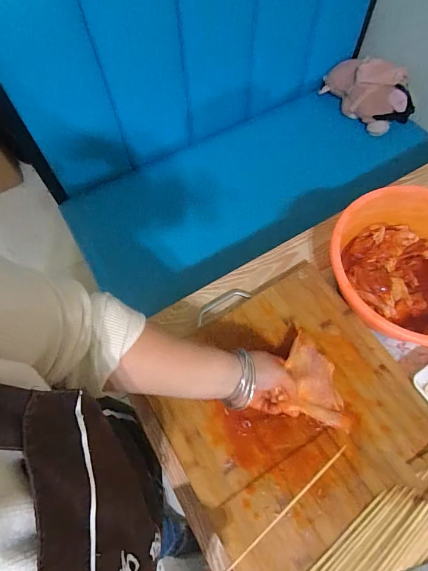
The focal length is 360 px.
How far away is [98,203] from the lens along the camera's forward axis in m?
1.12

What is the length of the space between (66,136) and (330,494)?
1.08 meters

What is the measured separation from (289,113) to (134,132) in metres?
0.55

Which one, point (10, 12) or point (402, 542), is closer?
point (402, 542)

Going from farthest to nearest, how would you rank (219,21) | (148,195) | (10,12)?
1. (148,195)
2. (219,21)
3. (10,12)

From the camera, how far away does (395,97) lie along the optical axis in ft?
3.64

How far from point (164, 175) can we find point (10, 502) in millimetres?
1117

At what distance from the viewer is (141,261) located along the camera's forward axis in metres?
1.04

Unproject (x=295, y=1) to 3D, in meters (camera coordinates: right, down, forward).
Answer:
(0.228, -0.791, 0.994)

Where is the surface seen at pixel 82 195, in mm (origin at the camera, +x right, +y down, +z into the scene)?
(-412, -283, 1121)

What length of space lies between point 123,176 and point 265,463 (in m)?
0.96

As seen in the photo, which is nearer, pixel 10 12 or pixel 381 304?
pixel 381 304

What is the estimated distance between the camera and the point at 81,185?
3.637 ft

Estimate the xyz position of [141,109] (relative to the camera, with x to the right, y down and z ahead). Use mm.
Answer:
(-223, -538, 1092)

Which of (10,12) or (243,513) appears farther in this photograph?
(10,12)

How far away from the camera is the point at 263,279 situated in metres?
0.64

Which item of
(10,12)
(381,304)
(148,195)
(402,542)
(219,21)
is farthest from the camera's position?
(148,195)

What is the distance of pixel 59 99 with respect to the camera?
38.19 inches

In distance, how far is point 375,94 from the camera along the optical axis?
1125 mm

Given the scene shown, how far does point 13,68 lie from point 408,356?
41.77 inches

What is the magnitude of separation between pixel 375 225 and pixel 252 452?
0.43 metres

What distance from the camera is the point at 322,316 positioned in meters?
0.57

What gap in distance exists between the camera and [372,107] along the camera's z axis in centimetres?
114.8
